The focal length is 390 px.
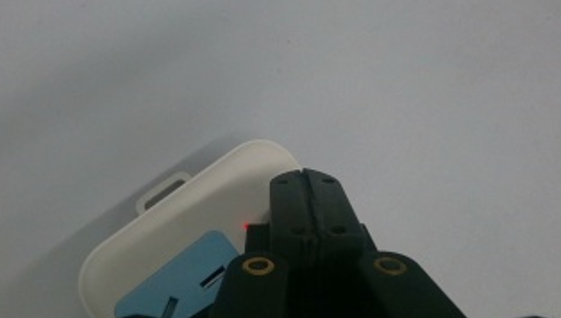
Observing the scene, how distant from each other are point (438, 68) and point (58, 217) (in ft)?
0.538

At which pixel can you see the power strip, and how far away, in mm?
(183,224), 103 mm

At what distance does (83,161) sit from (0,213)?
30 millimetres

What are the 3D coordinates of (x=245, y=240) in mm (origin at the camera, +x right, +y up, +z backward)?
(-9, -22, -102)

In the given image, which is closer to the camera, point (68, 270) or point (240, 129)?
point (68, 270)

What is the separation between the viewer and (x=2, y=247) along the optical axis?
0.387ft

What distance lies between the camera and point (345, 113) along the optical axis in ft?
0.525

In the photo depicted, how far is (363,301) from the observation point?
69 millimetres

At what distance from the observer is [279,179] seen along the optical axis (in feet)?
0.320

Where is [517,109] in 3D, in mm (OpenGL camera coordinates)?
(107, 22, -180)

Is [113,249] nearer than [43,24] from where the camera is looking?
Yes

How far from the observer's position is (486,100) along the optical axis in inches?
6.99

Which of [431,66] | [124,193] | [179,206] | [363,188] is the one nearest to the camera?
[179,206]

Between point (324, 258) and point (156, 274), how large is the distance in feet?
0.153

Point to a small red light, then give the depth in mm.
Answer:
(245,225), 105 mm

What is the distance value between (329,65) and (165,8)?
7.0cm

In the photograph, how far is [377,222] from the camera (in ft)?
0.492

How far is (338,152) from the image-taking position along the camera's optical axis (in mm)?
154

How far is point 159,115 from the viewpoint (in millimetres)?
142
